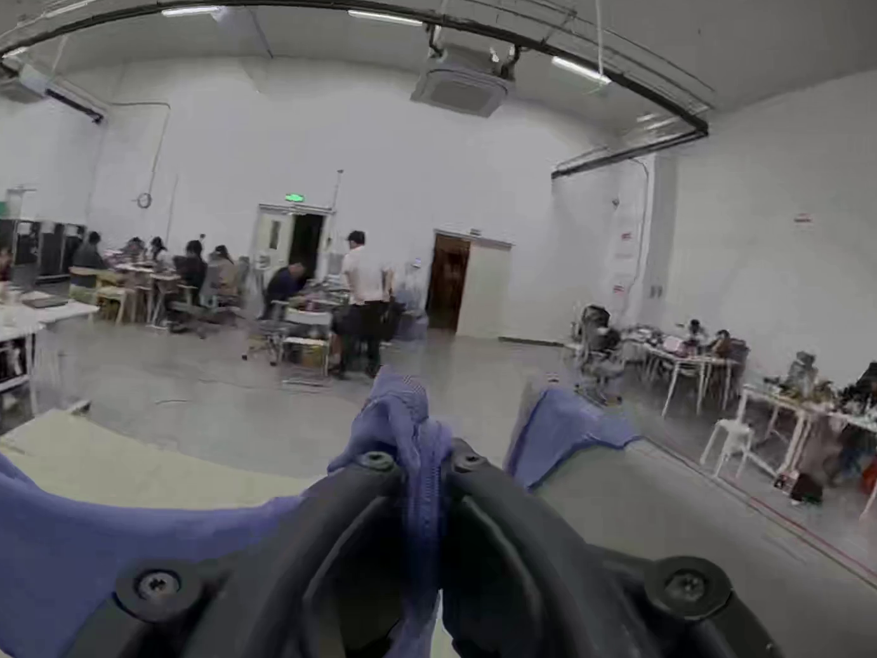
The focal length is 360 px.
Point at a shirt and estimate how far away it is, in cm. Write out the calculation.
Location: (363, 271)
Endpoints: (354, 248), (372, 300)
Size in pixels = √((372 - 354)² + (300 - 248)²) = 55 px
Physical size ≈ 61.2 cm
Distance = focal length · physical size / size in pixels = 360 · 61.2 / 55 = 400.6 cm
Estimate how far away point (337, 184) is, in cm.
678.8
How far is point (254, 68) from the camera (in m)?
5.651
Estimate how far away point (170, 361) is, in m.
3.212
